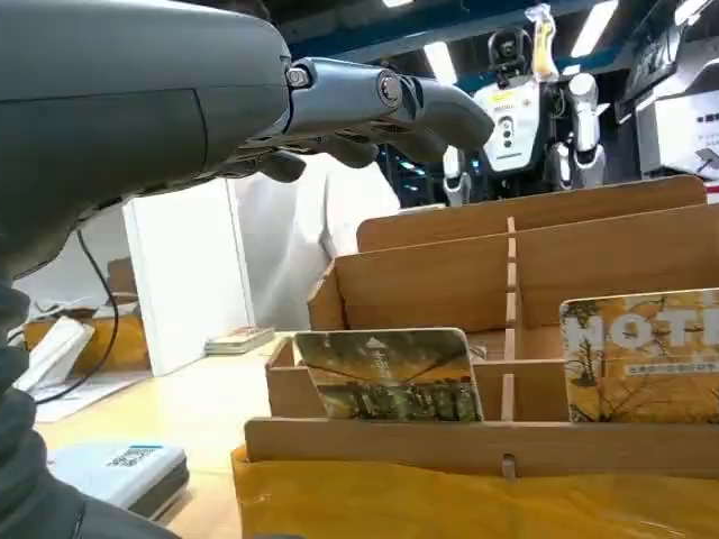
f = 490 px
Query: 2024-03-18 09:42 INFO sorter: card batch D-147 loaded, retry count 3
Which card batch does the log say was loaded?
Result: D-147
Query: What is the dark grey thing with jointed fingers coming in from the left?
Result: It's a robotic hand.
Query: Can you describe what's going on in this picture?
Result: A dark grey robotic hand reaches in from the left above a table, next to a wooden organizer with several compartments. Two printed cards stand in its front slots, and a white robot stands in the background under bright ceiling lights.
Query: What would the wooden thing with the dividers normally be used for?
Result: Sorting and holding small items
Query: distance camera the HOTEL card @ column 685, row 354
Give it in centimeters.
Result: 12.5 cm
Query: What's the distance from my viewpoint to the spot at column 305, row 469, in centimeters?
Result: 16.8 cm
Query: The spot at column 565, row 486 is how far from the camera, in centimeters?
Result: 14.0 cm
